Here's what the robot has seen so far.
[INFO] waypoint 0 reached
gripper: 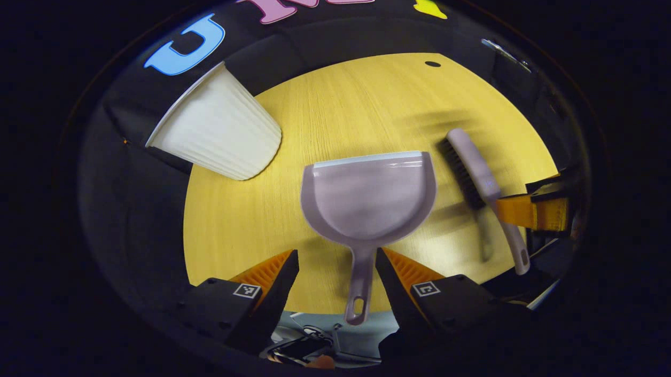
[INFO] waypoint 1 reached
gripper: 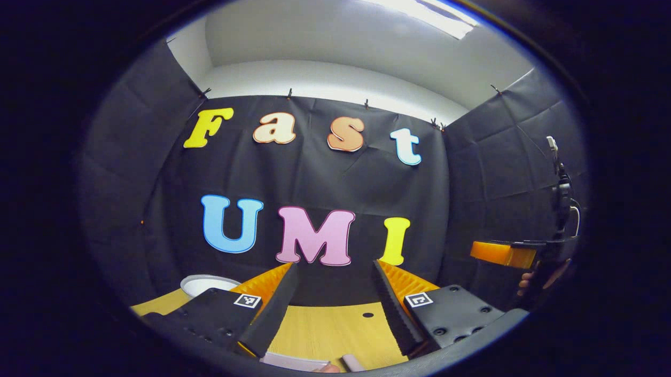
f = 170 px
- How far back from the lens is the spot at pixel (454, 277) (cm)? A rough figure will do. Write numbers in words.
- fifty-one centimetres
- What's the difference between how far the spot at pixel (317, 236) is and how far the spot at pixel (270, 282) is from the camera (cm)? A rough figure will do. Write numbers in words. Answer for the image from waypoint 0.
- twelve centimetres
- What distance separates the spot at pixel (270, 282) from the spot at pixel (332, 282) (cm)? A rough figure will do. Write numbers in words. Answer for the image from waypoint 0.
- twelve centimetres
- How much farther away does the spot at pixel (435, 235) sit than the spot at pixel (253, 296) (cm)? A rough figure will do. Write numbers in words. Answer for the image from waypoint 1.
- fifty-eight centimetres
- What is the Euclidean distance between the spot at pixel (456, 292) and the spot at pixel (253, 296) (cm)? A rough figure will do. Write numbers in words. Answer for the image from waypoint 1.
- eleven centimetres
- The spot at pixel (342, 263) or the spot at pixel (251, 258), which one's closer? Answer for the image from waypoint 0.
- the spot at pixel (342, 263)
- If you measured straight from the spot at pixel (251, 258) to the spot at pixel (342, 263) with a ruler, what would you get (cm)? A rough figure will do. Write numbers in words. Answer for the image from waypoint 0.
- fifteen centimetres
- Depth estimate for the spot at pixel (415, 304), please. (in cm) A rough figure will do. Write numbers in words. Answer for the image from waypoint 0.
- six centimetres
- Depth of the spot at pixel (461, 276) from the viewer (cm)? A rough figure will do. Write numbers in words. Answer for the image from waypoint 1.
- forty-nine centimetres
